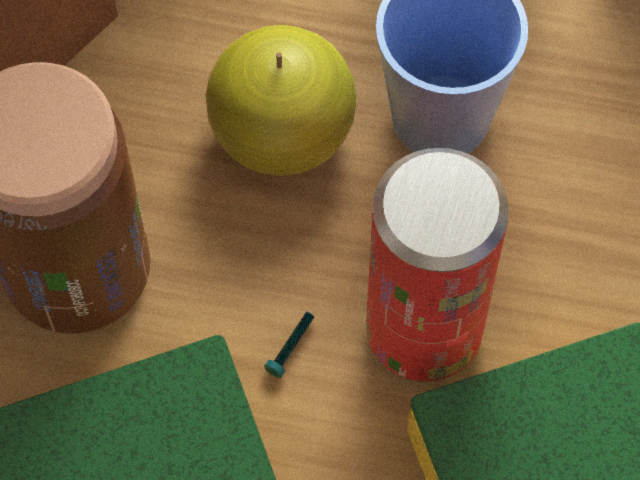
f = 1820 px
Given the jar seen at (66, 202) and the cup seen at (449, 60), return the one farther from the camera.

The cup.

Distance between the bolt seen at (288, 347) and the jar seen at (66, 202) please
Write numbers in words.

Six inches.

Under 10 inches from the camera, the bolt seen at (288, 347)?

No.

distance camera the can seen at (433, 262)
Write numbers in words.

Twenty-seven inches.

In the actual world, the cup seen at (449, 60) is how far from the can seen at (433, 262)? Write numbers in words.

Eight inches.

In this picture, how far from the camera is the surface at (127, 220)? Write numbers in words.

Thirty inches.

